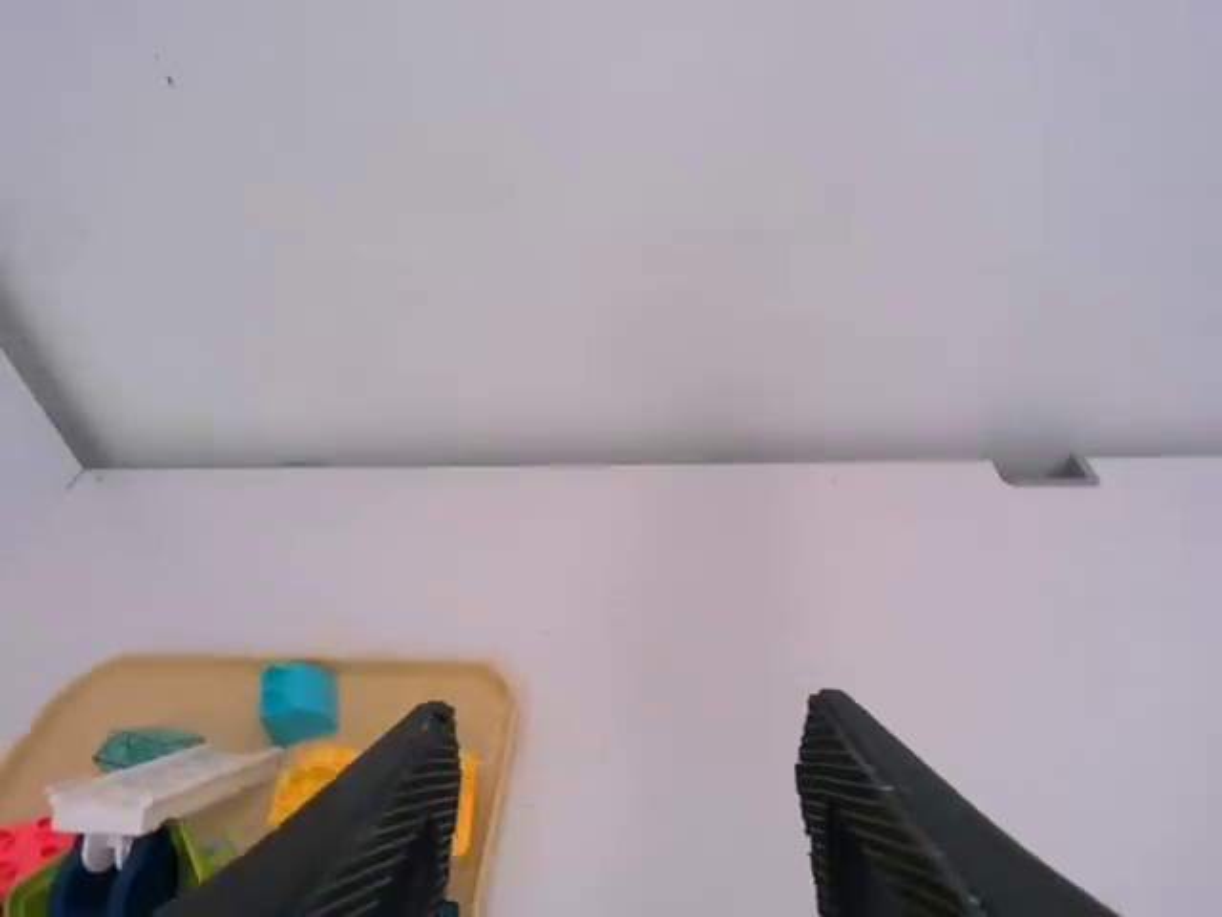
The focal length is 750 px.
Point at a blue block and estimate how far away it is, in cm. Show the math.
Pixel: (298, 705)
Edge pixels: (297, 661), (297, 742)
Size in pixels = 742 - 661 = 81 px
Actual size ≈ 4.2 cm
Depth = focal length * actual size / size in pixels = 750 * 4.2 / 81 = 38.9 cm
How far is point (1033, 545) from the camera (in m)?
0.48
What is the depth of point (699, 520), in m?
0.52
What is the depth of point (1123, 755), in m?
0.37
